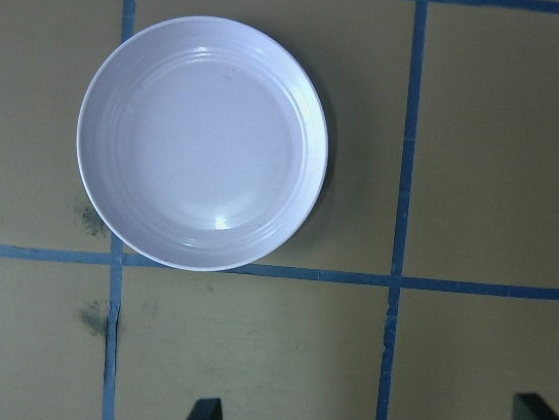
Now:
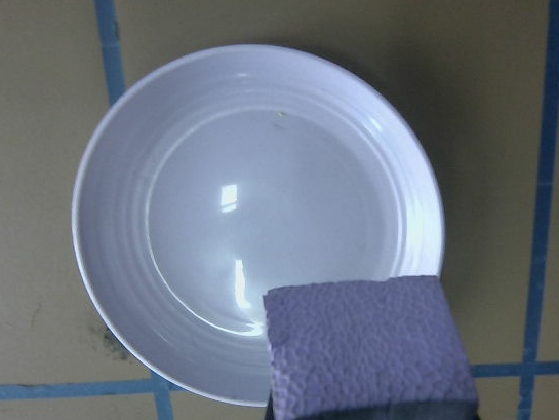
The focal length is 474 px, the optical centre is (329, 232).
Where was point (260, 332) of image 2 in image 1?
[196, 224]
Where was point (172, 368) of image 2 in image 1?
[127, 234]
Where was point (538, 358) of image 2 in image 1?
[403, 274]
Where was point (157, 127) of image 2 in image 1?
[147, 65]
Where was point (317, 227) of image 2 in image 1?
[246, 150]
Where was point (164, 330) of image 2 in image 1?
[127, 209]
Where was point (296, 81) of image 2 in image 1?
[241, 46]
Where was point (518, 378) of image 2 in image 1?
[387, 288]
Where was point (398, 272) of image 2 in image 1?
[299, 188]
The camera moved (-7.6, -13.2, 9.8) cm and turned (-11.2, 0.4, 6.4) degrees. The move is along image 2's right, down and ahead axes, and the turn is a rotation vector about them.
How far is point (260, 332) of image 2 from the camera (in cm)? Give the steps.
Match in image 1: (196, 224)
Lens distortion: small
With the camera's turn undone = (196, 224) rotated by (11.2, -0.4, -6.4) degrees = (184, 145)
Parallax in y = 145 - 332 = -187 px
Pixels from centre = 145 - 232 = -87 px
Depth = (focal length * move down - pixels from centre * move ahead) / parallax = (474 * (-13.2) - (-87) * 9.8) / (-187) = (-6256.8 - (-852.6)) / (-187) = -5404.2 / (-187) = 28.9 cm
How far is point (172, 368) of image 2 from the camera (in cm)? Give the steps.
Match in image 1: (127, 234)
Lens distortion: small
With the camera's turn undone = (127, 234) rotated by (11.2, -0.4, -6.4) degrees = (117, 164)
Parallax in y = 164 - 368 = -204 px
Pixels from centre = 164 - 232 = -68 px
Depth = (focal length * move down - pixels from centre * move ahead) / parallax = (474 * (-13.2) - (-68) * 9.8) / (-204) = (-6256.8 - (-666.4)) / (-204) = -5590.4 / (-204) = 27.4 cm
